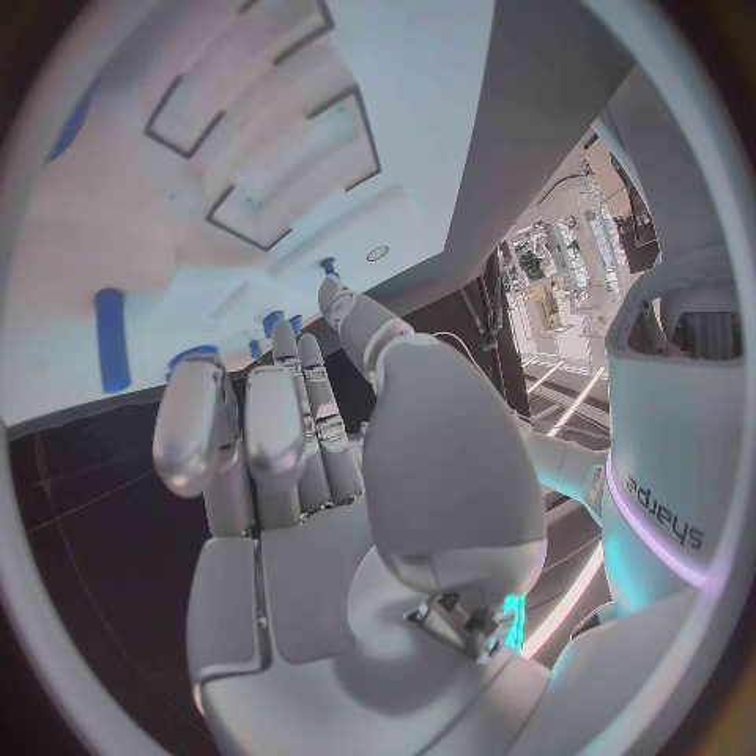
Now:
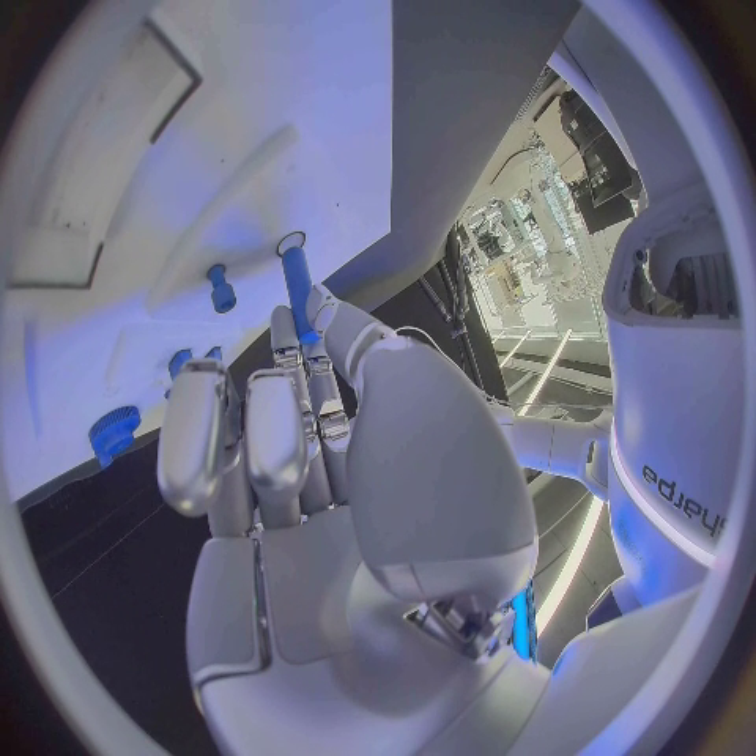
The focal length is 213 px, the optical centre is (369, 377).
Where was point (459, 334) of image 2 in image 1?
[490, 348]
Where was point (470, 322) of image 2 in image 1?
[502, 338]
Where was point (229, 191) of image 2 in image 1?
[355, 216]
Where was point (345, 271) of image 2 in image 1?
[399, 277]
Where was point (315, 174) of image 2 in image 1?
[405, 213]
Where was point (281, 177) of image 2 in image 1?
[385, 212]
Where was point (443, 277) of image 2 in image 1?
[481, 292]
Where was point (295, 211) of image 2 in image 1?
[385, 233]
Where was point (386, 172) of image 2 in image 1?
[449, 213]
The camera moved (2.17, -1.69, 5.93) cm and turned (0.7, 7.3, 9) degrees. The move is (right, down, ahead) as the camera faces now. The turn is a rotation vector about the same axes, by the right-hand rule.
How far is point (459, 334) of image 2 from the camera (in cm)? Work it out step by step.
In image 1: (490, 348)
Lens distortion: too large to triangulate
Depth ≈ 64.2 cm
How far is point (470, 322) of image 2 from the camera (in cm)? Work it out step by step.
In image 1: (502, 338)
Lens distortion: too large to triangulate
Depth ≈ 122.7 cm
